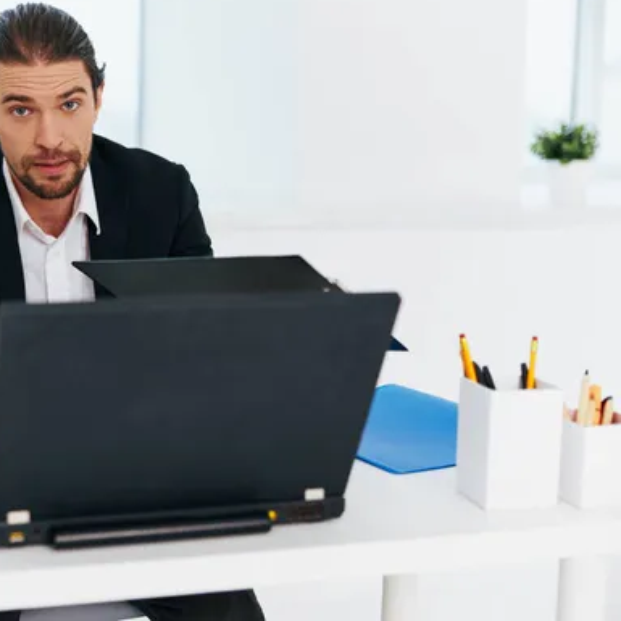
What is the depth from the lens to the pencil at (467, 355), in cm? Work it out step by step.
Opposite edges: (463, 333), (472, 381)
Physical size across the view: about 4.6 cm
Apparent size = sqrt((472 - 463)^2 + (381 - 333)^2) = 49 px
Focal length: about 2200 px
Depth = focal length * physical size / apparent size = 2200 * 4.6 / 49 = 206.5 cm
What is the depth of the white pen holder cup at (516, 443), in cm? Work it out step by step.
Opposite edges: (511, 385), (511, 509)
Physical size across the view: about 11.4 cm
Apparent size = 509 - 385 = 124 px
Depth = focal length * physical size / apparent size = 2200 * 11.4 / 124 = 202.3 cm
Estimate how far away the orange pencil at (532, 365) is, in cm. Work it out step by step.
Opposite edges: (534, 335), (531, 389)
Physical size across the view: about 5.0 cm
Apparent size = sqrt((534 - 531)^2 + (389 - 335)^2) = 54 px
Depth = focal length * physical size / apparent size = 2200 * 5.0 / 54 = 203.7 cm
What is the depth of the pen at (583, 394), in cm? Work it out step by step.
Opposite edges: (588, 369), (580, 424)
Physical size across the view: about 5.2 cm
Apparent size = sqrt((588 - 580)^2 + (424 - 369)^2) = 56 px
Depth = focal length * physical size / apparent size = 2200 * 5.2 / 56 = 204.3 cm
